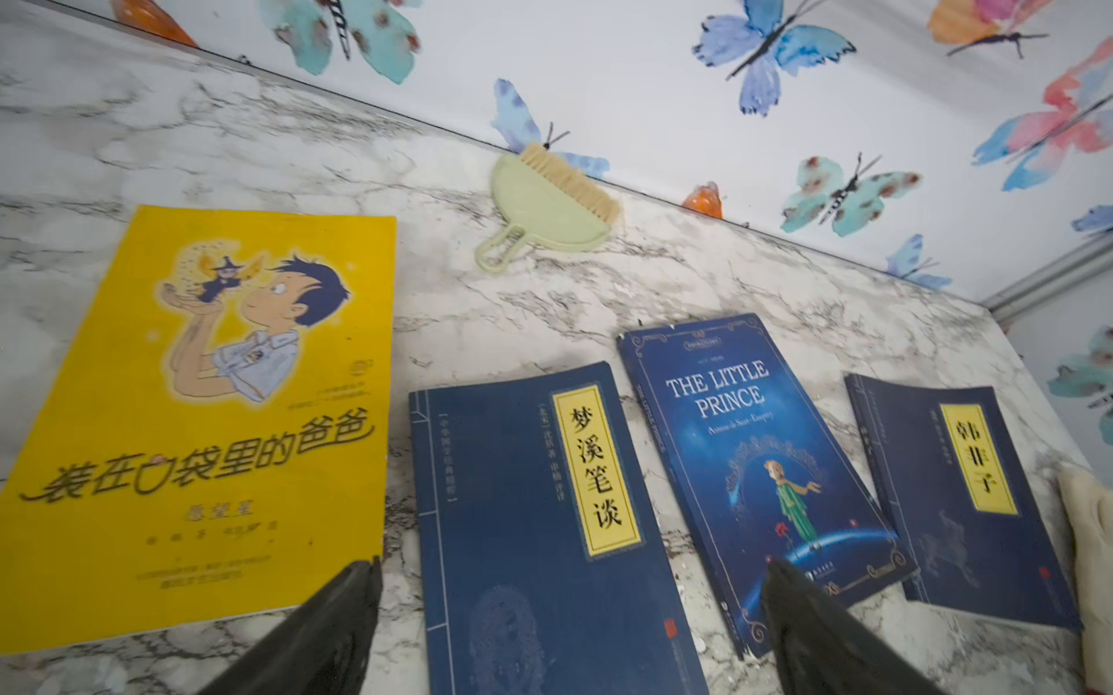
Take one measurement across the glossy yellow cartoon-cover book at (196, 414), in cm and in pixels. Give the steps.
Physical span ≈ 20.5 cm
Edges: (187, 622), (205, 210)
Apparent span = sqrt((205 - 187)^2 + (622 - 210)^2) = 412 px
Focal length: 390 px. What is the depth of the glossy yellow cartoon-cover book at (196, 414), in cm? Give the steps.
Depth = focal length * physical span / apparent span = 390 * 20.5 / 412 = 19.4 cm
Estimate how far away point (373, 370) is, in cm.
21.1
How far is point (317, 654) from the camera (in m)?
0.072
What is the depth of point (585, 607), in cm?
19.9
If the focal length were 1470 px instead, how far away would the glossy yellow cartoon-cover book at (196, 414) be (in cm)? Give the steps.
Depth = focal length * physical span / apparent span = 1470 * 20.5 / 412 = 73.1 cm
